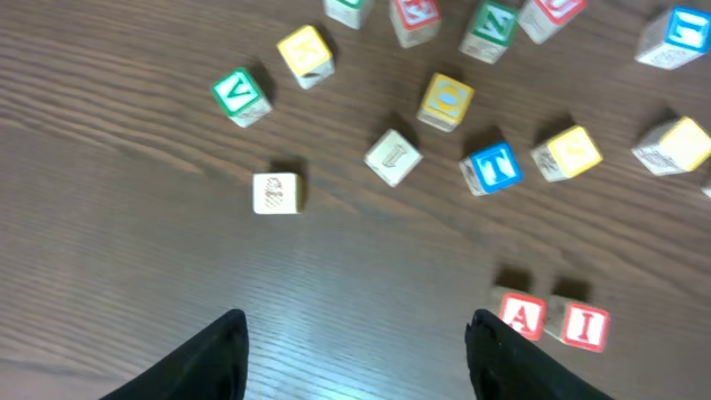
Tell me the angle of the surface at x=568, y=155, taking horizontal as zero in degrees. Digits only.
4

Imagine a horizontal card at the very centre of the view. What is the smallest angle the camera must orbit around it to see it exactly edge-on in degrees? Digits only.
87

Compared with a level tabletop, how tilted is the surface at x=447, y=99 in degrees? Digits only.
3

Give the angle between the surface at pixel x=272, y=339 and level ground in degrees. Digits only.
0

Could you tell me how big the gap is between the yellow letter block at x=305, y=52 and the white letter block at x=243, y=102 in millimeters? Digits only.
27

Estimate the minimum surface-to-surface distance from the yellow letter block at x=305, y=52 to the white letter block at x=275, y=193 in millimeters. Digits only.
71

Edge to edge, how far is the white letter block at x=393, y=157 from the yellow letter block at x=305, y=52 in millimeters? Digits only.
68

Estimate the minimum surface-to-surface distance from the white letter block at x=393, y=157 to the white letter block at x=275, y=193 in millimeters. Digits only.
51

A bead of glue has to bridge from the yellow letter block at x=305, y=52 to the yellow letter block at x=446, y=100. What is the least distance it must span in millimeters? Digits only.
75

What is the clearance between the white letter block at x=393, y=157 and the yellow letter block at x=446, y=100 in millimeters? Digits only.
25

